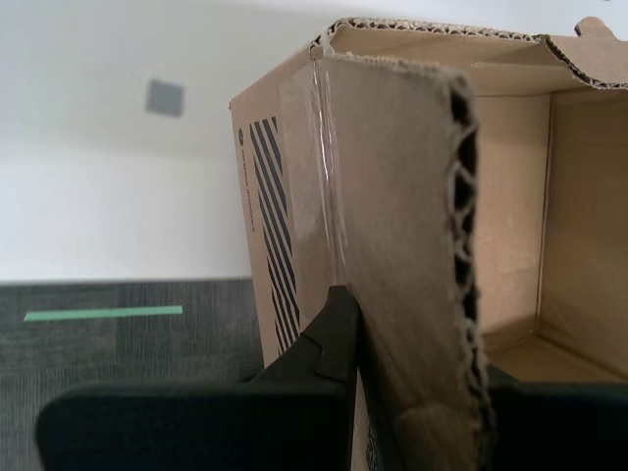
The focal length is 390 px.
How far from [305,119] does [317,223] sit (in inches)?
1.16

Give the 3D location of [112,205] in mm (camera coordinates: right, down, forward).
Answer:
(-97, -17, 179)

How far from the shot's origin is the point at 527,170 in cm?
26.6

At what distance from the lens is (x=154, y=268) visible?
194mm

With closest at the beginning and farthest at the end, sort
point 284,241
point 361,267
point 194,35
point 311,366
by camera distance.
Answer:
point 311,366
point 361,267
point 284,241
point 194,35

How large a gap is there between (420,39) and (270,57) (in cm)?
10.1

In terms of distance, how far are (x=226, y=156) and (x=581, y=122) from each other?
23.1 centimetres

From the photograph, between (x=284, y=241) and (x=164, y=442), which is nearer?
(x=164, y=442)

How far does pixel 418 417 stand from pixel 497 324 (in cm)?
25.3

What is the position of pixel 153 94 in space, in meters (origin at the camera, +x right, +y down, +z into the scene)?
(-0.077, -0.069, 0.177)

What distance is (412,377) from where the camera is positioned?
6.3 cm

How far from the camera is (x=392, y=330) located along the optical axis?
74mm

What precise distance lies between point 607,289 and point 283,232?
0.23 m

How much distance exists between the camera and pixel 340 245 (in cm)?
9.8

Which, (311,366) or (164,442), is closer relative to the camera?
(164,442)

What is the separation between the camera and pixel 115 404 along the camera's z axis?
34 mm

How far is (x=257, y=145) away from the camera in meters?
0.15

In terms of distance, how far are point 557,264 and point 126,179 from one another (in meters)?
0.29

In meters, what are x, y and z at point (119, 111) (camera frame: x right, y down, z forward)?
(-0.091, -0.060, 0.173)

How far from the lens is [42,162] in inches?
6.48

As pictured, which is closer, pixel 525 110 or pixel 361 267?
pixel 361 267

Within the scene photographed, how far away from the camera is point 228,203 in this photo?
20.2 centimetres

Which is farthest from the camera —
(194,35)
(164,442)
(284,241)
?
(194,35)
